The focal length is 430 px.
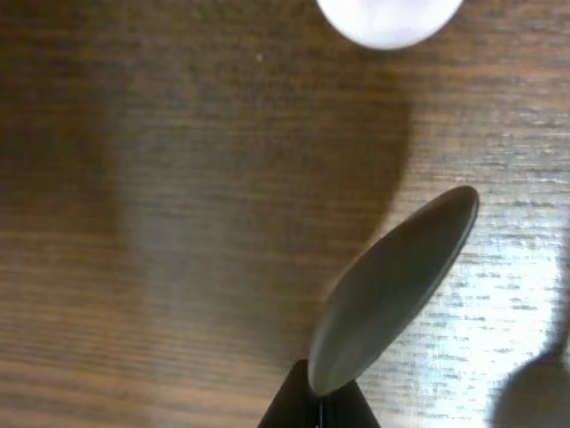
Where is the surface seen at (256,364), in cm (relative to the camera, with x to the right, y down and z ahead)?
(-0.6, 3.5, 10.0)

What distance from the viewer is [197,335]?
0.325ft

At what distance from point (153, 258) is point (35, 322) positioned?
0.124ft

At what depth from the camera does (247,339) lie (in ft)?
0.319

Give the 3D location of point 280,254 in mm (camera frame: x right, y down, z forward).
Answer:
(-1, 8, 86)

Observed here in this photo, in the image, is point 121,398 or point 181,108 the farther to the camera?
point 121,398

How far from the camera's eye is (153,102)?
0.077 metres

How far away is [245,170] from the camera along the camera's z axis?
80mm

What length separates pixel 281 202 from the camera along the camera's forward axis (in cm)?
8.1

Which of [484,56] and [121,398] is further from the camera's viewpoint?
[121,398]

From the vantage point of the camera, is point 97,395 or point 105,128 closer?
point 105,128

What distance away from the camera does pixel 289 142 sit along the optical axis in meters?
0.076

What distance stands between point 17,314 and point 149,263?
3.9 cm

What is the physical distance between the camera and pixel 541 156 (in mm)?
70

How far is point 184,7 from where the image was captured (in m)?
0.070

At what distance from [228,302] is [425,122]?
5.4cm

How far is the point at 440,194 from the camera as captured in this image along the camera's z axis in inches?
2.97

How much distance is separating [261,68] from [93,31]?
28 millimetres

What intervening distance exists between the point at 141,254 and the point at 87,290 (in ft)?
0.058

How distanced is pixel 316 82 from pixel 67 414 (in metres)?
0.109

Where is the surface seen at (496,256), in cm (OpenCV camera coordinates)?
(4.0, 0.8, 7.9)
